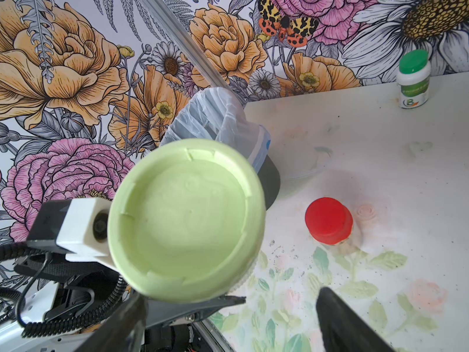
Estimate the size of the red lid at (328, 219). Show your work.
True span ≈ 6.8 cm
Opposite edges: (309, 230), (348, 210)
Apparent span = √((348 − 309)² + (230 − 210)²) = 44 px
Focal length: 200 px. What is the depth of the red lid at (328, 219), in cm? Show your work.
Distance = focal length × true span / apparent span = 200 × 6.8 / 44 = 30.9 cm
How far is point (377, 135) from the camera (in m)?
0.453
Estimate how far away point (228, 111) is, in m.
0.363
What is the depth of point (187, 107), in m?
0.501
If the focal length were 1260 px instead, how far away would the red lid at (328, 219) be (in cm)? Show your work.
Distance = focal length × true span / apparent span = 1260 × 6.8 / 44 = 194.7 cm
